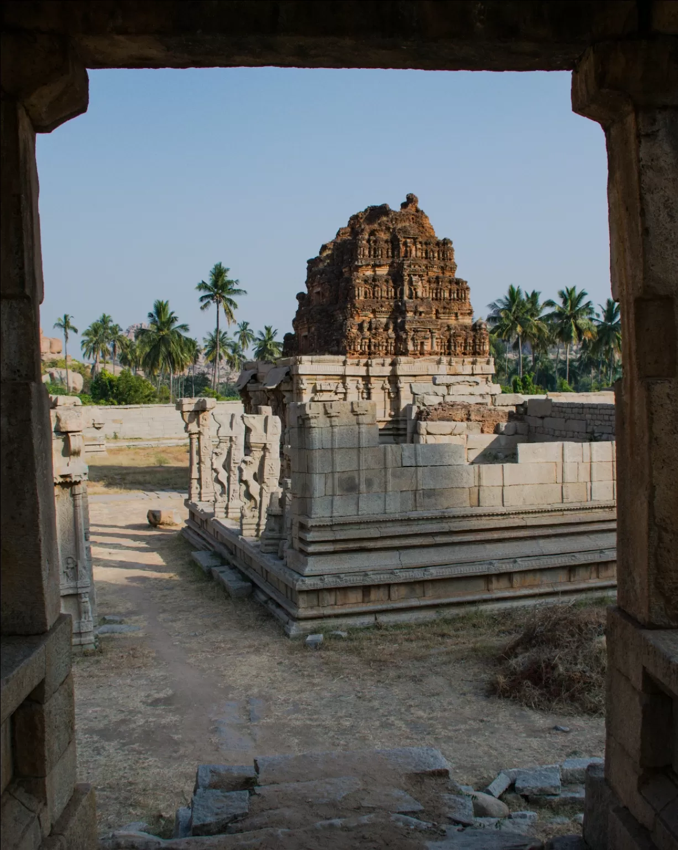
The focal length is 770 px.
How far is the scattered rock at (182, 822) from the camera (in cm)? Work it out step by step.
Opposite edges: (182, 806), (182, 838)
Actual size ~ 15.9 cm
Size in pixels = 838 - 806 = 32 px
Distance = focal length * actual size / size in pixels = 770 * 15.9 / 32 = 382.6 cm
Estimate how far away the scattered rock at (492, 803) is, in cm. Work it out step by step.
Opposite edges: (472, 804), (508, 807)
Actual size ~ 20.4 cm
Size in pixels = sqrt((508 - 472)**2 + (807 - 804)**2) = 36 px
Distance = focal length * actual size / size in pixels = 770 * 20.4 / 36 = 436.3 cm
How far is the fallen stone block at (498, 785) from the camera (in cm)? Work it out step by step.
Opposite edges: (513, 771), (491, 795)
Actual size ~ 20.2 cm
Size in pixels = sqrt((513 - 491)**2 + (795 - 771)**2) = 33 px
Distance = focal length * actual size / size in pixels = 770 * 20.2 / 33 = 471.3 cm
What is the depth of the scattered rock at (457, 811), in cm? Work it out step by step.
Opposite edges: (442, 809), (473, 809)
Actual size ~ 15.3 cm
Size in pixels = 473 - 442 = 31 px
Distance = focal length * actual size / size in pixels = 770 * 15.3 / 31 = 380.0 cm
